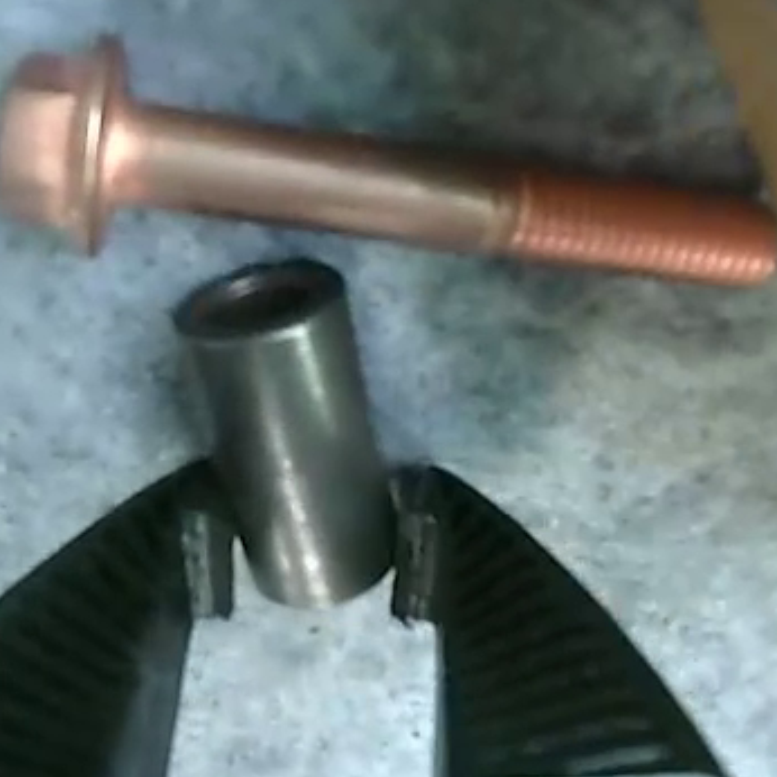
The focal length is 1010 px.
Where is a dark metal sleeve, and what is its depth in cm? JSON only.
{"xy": [288, 425], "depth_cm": 9.9}
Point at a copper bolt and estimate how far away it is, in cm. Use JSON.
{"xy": [362, 189], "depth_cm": 9.4}
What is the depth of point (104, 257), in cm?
10.3
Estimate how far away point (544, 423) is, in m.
0.110
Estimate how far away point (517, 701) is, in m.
0.087
